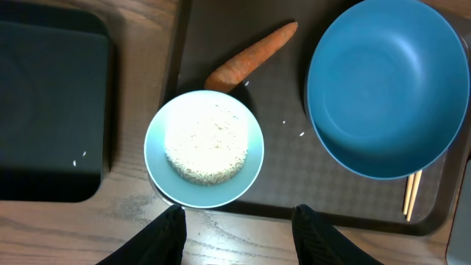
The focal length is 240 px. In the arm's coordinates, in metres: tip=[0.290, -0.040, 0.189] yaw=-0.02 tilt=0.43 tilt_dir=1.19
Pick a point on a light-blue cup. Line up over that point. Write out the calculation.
Light-blue cup: at (196, 196)
Going straight down, the gripper lands at: (210, 153)
Error right in the image ≈ -0.015 m
Error up in the image ≈ -0.044 m
Image right, in the arm's axes = (cos(yaw), sin(yaw)) = (cos(-0.02), sin(-0.02)) = (1.000, -0.020)
Image up, in the arm's axes = (-sin(yaw), cos(yaw)) = (0.020, 1.000)
Move = error right × image right + error up × image up = -0.015 × (1.000, -0.020) + (-0.044) × (0.020, 1.000) = (-0.016, -0.044) m
Target = tip + move = (0.290, -0.040) + (-0.016, -0.044) = (0.274, -0.084) m
Distance to move = √((-0.016)² + (-0.044)²) = 0.047 m
Lined up before the move (within 0.02 m)? 0.047 ≥ 0.02, so no
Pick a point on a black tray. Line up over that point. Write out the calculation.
Black tray: at (358, 202)
Going straight down, the gripper lands at: (210, 153)
Error right in the image ≈ 0.200 m
Error up in the image ≈ -0.070 m
Image right, in the arm's axes = (cos(yaw), sin(yaw)) = (cos(-0.02), sin(-0.02)) = (1.000, -0.020)
Image up, in the arm's axes = (-sin(yaw), cos(yaw)) = (0.020, 1.000)
Move = error right × image right + error up × image up = 0.200 × (1.000, -0.020) + (-0.070) × (0.020, 1.000) = (0.199, -0.074) m
Target = tip + move = (0.290, -0.040) + (0.199, -0.074) = (0.489, -0.114) m
Distance to move = √(0.199² + (-0.074)²) = 0.212 m
Lined up before the move (within 0.02 m)? 0.212 ≥ 0.02, so no
